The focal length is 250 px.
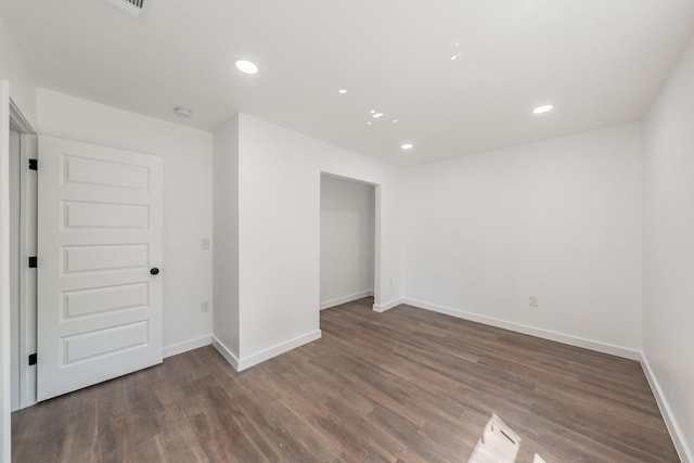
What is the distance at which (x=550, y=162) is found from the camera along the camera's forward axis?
3078 millimetres

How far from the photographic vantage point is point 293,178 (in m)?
2.85

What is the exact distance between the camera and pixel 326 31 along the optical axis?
1431mm

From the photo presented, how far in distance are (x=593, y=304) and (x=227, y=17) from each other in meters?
4.21

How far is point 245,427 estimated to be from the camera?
174 centimetres

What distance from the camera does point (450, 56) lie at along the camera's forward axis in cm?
161

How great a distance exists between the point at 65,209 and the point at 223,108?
5.04 ft

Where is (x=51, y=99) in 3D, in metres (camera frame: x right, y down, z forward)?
(-2.42, -1.09, 2.06)

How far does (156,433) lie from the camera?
1.69 meters

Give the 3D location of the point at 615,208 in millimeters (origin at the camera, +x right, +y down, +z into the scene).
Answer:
(2889, -245, 2703)

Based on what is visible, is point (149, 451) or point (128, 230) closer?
point (149, 451)

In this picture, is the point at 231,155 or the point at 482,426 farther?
the point at 231,155

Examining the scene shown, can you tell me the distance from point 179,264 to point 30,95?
169cm

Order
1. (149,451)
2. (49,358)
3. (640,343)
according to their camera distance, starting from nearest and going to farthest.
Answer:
(149,451), (49,358), (640,343)

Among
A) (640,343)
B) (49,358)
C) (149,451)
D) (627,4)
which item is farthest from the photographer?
(640,343)

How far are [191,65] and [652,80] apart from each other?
3.34 metres

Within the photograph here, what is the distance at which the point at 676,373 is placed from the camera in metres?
1.67

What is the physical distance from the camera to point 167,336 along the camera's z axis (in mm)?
2641

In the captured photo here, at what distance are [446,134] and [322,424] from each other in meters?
3.07

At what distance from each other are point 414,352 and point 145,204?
3.15 meters

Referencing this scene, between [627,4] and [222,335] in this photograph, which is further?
[222,335]

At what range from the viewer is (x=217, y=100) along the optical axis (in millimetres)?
2197

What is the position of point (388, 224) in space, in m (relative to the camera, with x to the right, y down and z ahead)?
(0.72, -0.11, 4.31)
